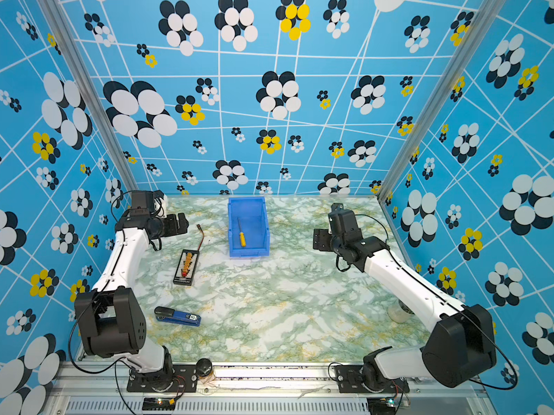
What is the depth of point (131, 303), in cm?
44.8
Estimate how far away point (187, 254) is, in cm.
99.8
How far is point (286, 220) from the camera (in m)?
1.139
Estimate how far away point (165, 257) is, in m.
1.019
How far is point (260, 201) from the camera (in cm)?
107.1
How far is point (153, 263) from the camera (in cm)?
99.8
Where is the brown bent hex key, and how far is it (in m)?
(198, 225), 1.115 m
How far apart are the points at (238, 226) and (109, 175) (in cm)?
57.2
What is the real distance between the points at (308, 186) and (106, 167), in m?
0.890
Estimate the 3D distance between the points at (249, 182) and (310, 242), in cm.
40.2
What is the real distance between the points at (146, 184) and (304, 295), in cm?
87.1
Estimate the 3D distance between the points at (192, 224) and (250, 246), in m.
0.280
